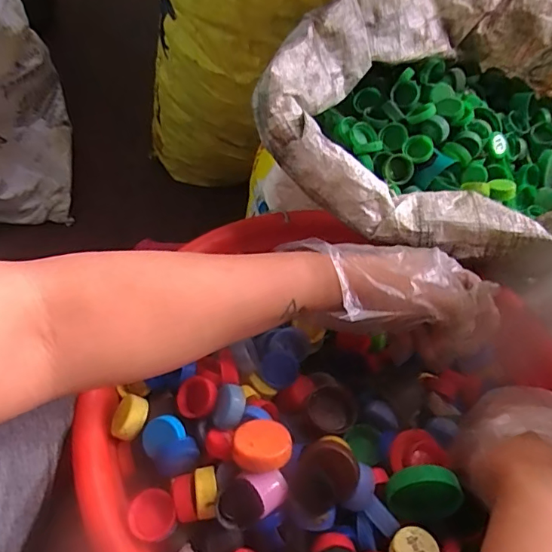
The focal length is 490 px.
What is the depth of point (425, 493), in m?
0.324
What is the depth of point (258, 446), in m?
0.319
